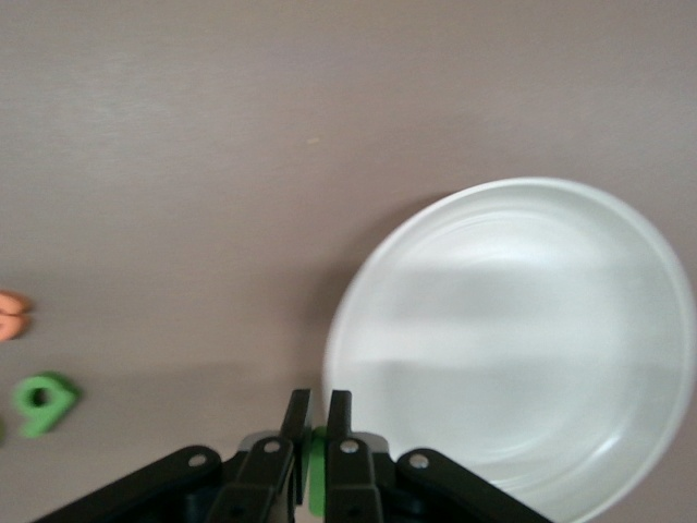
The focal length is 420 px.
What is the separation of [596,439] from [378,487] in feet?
0.677

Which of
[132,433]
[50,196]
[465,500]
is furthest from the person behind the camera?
[132,433]

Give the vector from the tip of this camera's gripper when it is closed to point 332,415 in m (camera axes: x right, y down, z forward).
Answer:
(0.005, -0.010, -0.026)

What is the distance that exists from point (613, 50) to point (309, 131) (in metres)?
0.169

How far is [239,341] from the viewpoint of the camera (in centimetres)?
22.8

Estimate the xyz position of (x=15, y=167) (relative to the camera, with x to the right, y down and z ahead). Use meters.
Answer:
(-0.166, -0.048, 0.207)

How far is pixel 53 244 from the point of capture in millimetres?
213

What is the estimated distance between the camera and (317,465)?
0.488ft

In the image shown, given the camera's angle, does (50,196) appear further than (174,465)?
Yes

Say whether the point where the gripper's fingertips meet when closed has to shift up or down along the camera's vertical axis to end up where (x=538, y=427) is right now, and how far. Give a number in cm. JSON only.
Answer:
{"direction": "down", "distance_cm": 3.8}

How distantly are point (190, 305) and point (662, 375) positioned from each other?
26.5 cm

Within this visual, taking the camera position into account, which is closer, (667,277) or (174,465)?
(174,465)

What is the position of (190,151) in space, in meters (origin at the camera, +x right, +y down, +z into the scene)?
(-0.082, -0.056, 0.213)

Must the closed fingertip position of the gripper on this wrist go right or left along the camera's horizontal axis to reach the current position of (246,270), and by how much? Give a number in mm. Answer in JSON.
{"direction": "left", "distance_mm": 45}

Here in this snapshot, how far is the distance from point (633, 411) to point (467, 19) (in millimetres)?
237

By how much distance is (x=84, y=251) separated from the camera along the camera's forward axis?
215mm

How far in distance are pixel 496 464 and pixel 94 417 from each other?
0.757 feet

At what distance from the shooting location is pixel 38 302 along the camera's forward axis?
8.52 inches

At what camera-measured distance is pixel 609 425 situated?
0.808ft

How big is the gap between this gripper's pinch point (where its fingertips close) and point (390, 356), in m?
0.076

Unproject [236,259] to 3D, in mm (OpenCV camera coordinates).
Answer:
(-60, -2, 222)

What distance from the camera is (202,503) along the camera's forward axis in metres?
0.105

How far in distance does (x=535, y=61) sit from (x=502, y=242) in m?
0.097

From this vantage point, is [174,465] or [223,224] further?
[223,224]

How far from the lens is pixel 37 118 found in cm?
20.4

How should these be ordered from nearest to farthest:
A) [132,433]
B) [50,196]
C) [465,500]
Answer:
[465,500], [50,196], [132,433]

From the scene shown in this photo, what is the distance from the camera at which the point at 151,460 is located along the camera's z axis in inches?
9.20
